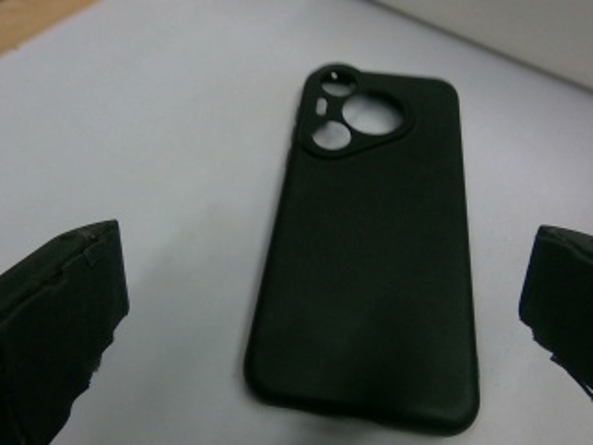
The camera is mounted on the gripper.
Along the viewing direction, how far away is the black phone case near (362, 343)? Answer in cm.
~13.7 cm
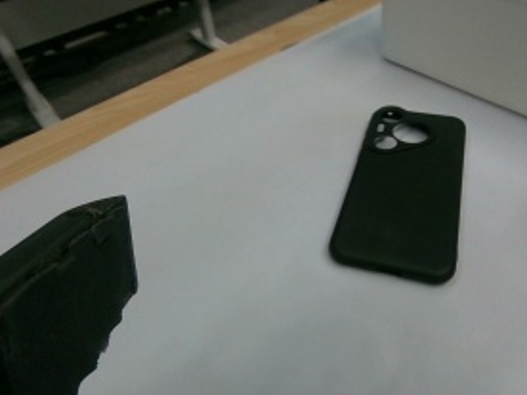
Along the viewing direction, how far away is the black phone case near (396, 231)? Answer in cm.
~26.6 cm
